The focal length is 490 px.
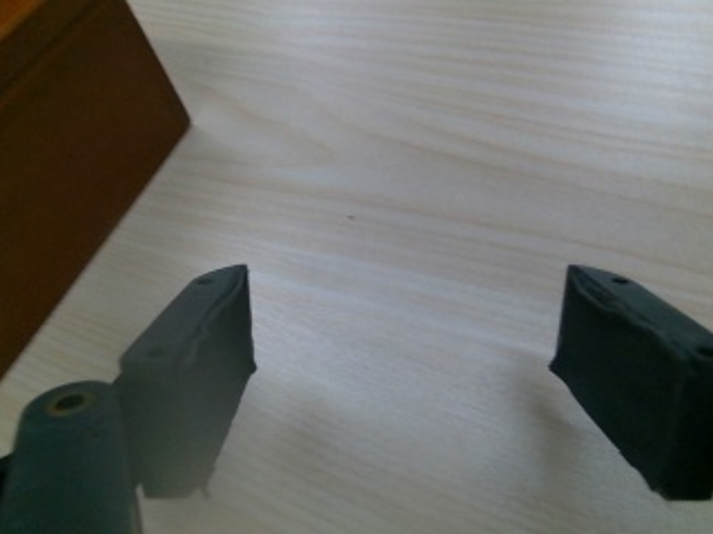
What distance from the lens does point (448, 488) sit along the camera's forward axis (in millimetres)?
113

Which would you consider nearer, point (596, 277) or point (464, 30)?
point (596, 277)

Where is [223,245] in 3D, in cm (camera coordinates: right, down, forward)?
(-4.2, -0.7, 15.4)

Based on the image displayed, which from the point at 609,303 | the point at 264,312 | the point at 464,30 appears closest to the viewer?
the point at 609,303

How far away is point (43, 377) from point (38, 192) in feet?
0.174

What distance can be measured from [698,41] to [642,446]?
0.543 ft

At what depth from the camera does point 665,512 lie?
104mm

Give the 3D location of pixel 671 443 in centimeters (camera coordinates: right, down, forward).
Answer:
(4.5, 2.5, 6.8)

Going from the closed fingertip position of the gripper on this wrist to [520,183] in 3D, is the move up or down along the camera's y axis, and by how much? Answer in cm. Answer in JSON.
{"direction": "up", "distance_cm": 3.3}

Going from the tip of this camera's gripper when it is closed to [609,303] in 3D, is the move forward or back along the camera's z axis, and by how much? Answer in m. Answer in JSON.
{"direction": "back", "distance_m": 0.033}

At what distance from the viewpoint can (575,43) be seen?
17.8 cm

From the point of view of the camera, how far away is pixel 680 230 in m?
0.136

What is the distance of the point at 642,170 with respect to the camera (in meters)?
0.148

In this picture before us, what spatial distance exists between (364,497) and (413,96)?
133mm

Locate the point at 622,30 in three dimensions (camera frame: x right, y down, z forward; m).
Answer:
(0.099, -0.089, 0.178)

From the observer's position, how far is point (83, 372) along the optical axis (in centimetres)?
13.8

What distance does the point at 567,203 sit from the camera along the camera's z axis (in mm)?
146

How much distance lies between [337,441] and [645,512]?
7.0cm

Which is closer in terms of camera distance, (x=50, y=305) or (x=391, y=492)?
(x=391, y=492)

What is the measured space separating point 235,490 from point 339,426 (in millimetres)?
30

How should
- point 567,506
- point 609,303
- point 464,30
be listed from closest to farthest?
point 609,303, point 567,506, point 464,30

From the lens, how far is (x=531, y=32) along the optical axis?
18.4 cm

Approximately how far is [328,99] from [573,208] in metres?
0.095

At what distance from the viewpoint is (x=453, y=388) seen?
0.123 m

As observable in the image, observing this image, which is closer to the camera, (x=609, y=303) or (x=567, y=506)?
(x=609, y=303)

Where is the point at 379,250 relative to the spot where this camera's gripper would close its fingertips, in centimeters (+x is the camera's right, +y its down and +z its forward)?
(-0.3, -1.1, 3.4)

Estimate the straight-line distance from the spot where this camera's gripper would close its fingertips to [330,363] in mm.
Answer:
32
